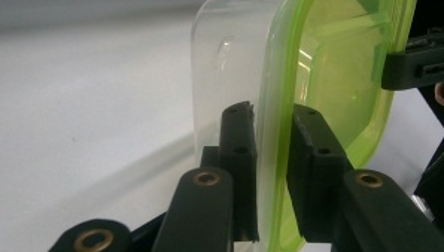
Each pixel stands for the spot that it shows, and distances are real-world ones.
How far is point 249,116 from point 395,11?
13.9cm

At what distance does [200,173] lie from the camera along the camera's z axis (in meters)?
0.08

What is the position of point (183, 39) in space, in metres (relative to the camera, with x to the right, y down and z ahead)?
(-0.029, -0.067, 0.257)

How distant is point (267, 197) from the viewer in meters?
0.11

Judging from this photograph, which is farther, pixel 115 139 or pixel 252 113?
pixel 115 139

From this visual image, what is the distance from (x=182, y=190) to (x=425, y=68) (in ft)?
0.60

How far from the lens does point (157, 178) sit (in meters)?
0.19

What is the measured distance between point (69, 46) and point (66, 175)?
79 mm

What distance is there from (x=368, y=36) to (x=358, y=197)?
148 millimetres

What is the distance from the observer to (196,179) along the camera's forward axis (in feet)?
0.25

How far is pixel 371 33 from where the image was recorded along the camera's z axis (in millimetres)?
185

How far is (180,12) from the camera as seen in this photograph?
26.8 cm

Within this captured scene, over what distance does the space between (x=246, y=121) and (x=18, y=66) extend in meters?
0.14

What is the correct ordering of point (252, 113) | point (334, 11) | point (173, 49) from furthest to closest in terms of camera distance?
point (173, 49) → point (334, 11) → point (252, 113)

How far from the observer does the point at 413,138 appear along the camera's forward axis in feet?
1.33

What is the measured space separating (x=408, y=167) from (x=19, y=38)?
15.39 inches

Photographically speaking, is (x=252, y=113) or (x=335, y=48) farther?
(x=335, y=48)

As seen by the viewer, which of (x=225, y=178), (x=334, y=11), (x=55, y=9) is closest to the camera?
(x=225, y=178)

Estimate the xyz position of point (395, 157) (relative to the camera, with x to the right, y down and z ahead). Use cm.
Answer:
(20.2, 3.6, 35.9)

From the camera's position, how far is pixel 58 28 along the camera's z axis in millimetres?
202

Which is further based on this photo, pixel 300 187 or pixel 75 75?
pixel 75 75

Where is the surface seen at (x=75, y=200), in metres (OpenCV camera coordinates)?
(-0.072, 0.037, 0.165)

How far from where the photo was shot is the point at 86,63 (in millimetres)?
202
